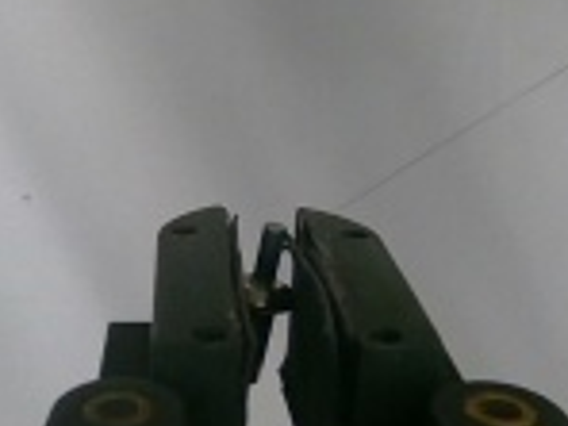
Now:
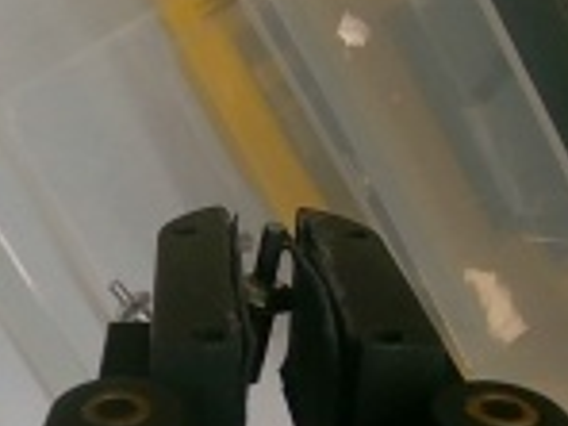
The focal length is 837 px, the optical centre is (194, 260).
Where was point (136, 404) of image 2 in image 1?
on the gripper
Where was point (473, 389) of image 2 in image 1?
on the gripper
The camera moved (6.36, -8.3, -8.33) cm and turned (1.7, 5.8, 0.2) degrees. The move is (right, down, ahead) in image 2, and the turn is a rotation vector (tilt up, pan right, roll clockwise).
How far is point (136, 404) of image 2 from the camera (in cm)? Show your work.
Match in image 1: it moves with the camera, so can't triangulate
Depth ≈ 7.6 cm
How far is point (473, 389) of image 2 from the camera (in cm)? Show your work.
Match in image 1: it moves with the camera, so can't triangulate
Depth ≈ 7.7 cm
